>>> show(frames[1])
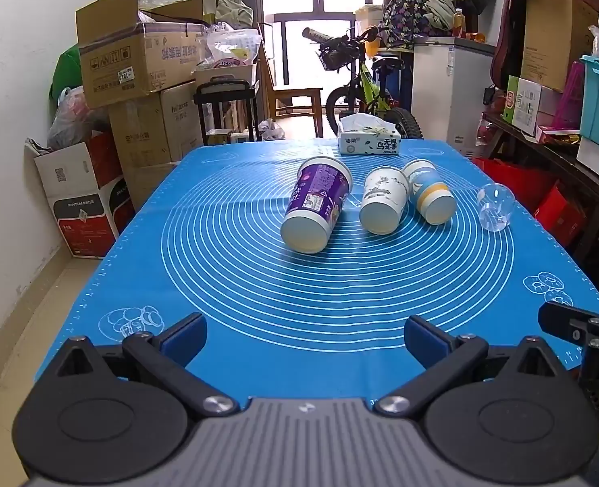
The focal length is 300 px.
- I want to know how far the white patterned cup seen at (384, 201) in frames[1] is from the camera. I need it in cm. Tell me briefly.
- Roughly 34 centimetres from the viewpoint.
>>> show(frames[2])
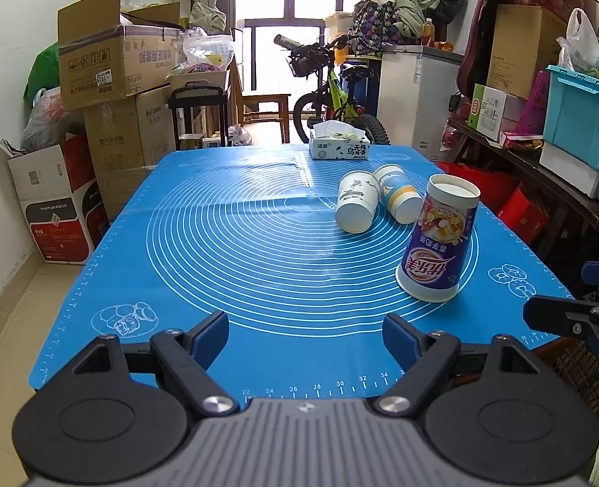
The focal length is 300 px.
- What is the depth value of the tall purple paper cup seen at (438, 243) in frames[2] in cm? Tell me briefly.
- Maybe 27 centimetres.
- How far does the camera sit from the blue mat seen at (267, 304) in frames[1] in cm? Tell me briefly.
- 29 centimetres.
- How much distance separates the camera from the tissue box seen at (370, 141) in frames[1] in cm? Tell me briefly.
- Estimated at 60 centimetres.
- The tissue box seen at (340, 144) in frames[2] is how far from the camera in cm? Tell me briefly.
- About 64 centimetres.
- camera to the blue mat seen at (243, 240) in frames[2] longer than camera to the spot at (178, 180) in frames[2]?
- no
